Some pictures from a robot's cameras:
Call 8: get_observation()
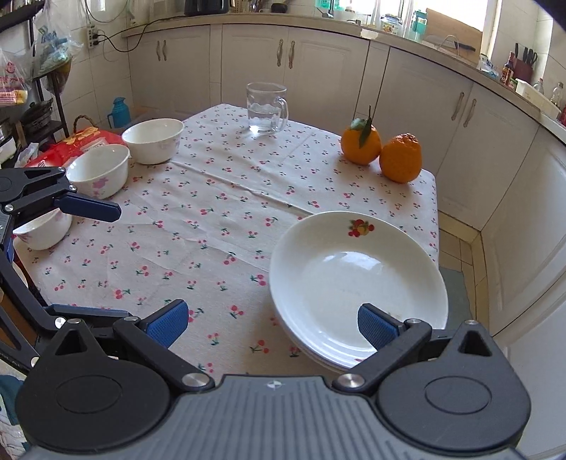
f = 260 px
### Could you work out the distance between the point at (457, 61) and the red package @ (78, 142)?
51.4 inches

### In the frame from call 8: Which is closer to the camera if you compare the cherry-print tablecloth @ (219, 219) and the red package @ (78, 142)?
The cherry-print tablecloth

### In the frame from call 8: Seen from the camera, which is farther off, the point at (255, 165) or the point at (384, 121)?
The point at (384, 121)

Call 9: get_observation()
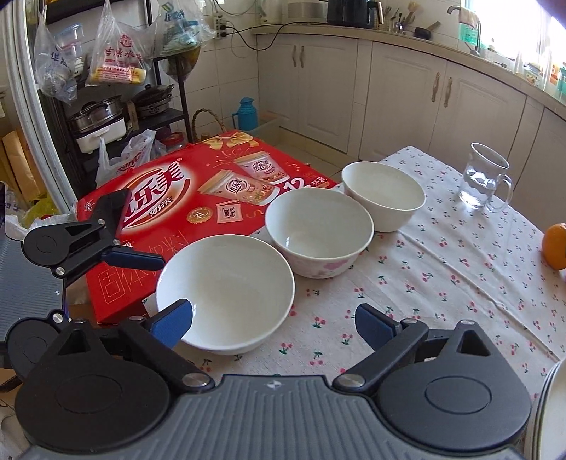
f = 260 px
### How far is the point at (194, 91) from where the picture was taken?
53.6 inches

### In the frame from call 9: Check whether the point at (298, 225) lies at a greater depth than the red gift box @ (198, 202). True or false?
False

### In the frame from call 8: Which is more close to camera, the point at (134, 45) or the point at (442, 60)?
The point at (442, 60)

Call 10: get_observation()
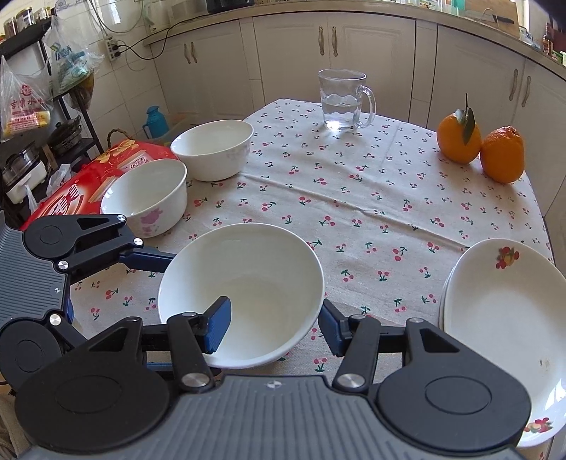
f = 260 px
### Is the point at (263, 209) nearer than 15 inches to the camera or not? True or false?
True

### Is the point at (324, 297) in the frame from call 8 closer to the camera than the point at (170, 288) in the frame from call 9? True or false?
False

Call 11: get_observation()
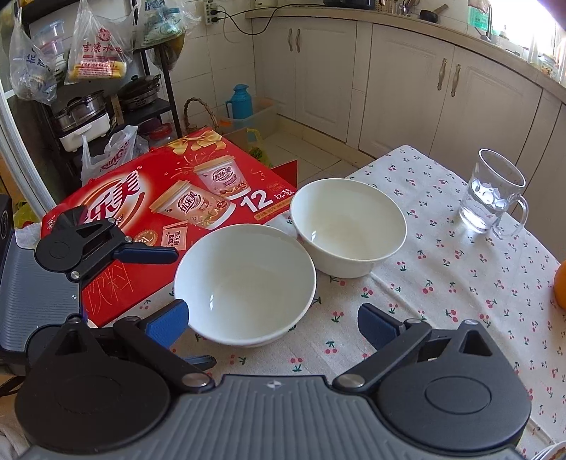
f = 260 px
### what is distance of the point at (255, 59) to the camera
56.1 inches

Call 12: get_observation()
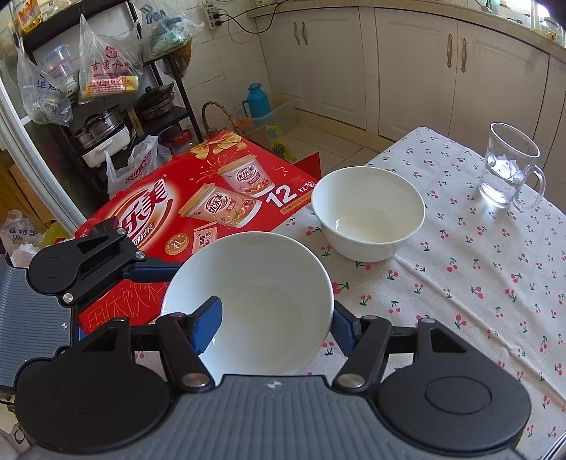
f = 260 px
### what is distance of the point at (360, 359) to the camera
2.6 inches

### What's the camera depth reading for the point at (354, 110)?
48.5 inches

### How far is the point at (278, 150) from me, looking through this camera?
50.0 inches

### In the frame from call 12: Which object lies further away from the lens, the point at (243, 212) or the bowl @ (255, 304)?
The point at (243, 212)

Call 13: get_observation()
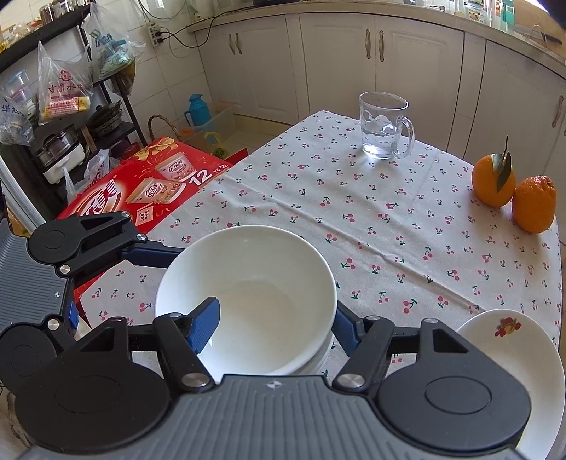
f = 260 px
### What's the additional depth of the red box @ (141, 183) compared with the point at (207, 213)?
5.4 inches

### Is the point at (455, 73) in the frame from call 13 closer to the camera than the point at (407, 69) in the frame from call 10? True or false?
True

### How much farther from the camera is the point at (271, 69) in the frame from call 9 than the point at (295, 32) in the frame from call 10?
22.1 inches

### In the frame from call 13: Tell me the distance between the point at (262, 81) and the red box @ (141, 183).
46.7 inches

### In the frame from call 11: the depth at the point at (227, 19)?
43.7 inches

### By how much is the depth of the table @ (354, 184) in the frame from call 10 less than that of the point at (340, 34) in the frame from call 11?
23.9 inches

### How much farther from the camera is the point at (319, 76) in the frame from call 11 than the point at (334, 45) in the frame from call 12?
6.5 inches

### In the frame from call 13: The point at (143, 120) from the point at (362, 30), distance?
53.0 inches

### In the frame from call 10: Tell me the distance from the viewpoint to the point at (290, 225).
10.7 inches

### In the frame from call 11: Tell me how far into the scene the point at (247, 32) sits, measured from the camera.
49.0 inches

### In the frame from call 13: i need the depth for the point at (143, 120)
55.0 inches

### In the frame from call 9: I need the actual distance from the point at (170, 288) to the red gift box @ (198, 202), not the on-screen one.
9.2 inches

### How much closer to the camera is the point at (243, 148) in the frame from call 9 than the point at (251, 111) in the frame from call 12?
35.1 inches

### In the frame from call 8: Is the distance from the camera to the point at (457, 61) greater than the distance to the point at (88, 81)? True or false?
False

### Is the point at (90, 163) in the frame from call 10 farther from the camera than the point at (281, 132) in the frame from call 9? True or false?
False

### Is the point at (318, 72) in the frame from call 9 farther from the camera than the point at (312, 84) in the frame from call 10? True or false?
True

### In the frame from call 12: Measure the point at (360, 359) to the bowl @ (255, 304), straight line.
4.3 inches

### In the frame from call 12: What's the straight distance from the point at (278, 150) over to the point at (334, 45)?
25.2 inches

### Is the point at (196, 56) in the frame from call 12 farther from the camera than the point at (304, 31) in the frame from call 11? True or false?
True

